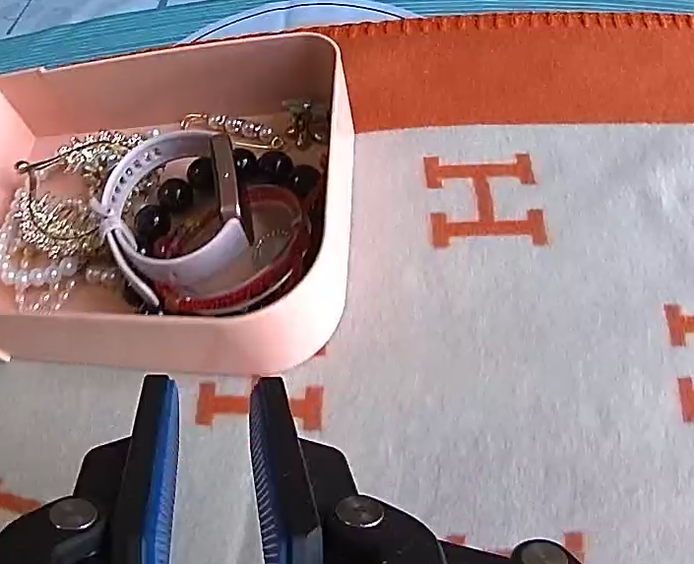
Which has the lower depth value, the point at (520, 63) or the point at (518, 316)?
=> the point at (518, 316)
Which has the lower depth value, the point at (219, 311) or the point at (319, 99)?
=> the point at (219, 311)
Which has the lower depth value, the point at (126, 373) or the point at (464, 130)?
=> the point at (126, 373)
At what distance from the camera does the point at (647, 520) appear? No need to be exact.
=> Close to 17 centimetres.
